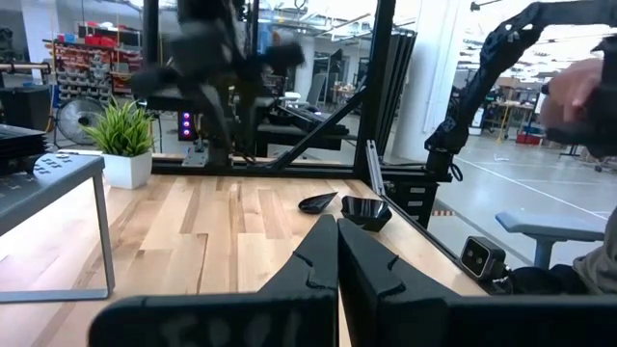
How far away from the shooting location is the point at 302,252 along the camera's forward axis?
0.08 metres

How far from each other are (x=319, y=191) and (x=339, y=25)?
3558mm

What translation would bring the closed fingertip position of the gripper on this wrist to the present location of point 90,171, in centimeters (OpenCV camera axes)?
(-20.9, -2.4, 16.8)

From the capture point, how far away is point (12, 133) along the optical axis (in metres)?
0.23

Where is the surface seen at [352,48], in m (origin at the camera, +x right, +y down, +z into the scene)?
(0.505, -1.569, 3.813)

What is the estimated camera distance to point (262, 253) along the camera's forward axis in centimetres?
45.3

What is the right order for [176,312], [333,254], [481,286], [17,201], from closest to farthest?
[176,312]
[333,254]
[17,201]
[481,286]

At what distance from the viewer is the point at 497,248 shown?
428mm

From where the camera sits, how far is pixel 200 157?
78.3cm

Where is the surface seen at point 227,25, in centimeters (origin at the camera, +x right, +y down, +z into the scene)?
(-8.4, -15.1, 31.0)

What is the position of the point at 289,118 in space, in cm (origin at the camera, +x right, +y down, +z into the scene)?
(-8.2, -22.4, 119.5)

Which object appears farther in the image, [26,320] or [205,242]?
[205,242]

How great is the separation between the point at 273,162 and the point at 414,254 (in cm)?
42.3

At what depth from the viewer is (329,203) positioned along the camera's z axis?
2.162 feet

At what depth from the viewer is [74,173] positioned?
0.834 feet

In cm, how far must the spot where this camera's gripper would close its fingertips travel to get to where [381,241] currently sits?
43.5

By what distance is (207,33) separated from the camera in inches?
11.08

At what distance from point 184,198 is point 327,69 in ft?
11.61

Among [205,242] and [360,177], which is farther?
[360,177]

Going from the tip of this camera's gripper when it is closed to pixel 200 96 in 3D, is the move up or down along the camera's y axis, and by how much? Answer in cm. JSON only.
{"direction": "up", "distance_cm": 10.6}

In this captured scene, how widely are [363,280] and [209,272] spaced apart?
1.215ft

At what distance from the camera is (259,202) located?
622 mm

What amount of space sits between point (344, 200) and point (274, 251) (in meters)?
0.18

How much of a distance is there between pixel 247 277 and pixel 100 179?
0.20 metres

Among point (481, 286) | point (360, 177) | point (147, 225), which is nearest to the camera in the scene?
point (481, 286)

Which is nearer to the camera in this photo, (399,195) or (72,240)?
(72,240)

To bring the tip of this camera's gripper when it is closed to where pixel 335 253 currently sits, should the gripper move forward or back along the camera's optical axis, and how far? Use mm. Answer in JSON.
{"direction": "back", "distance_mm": 33}
